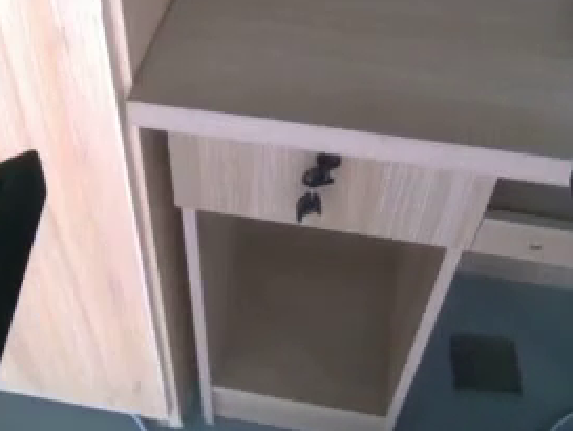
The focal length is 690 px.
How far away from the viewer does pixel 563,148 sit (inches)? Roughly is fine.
21
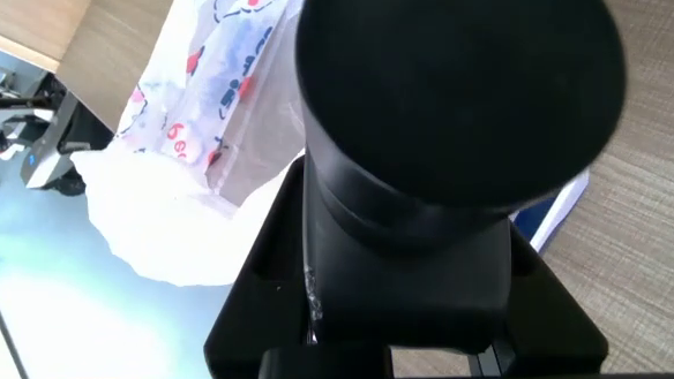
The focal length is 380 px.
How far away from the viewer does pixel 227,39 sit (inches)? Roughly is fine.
14
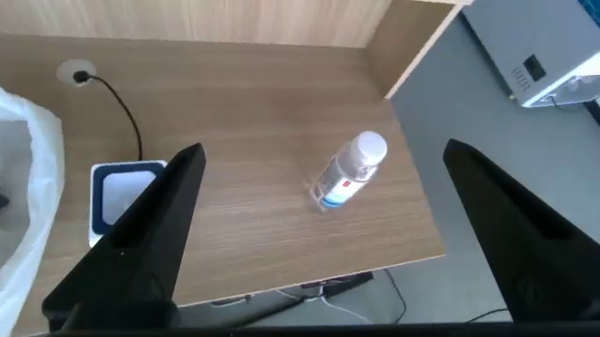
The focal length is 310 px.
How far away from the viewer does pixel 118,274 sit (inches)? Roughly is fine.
3
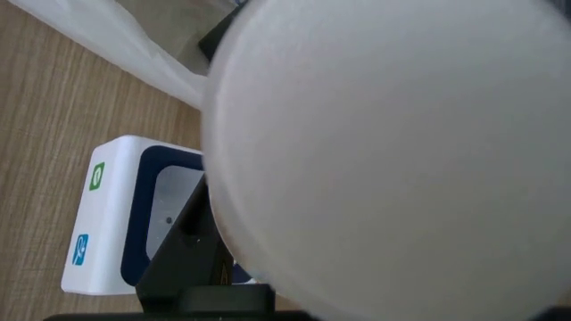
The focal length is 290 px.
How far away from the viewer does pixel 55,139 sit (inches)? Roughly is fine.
7
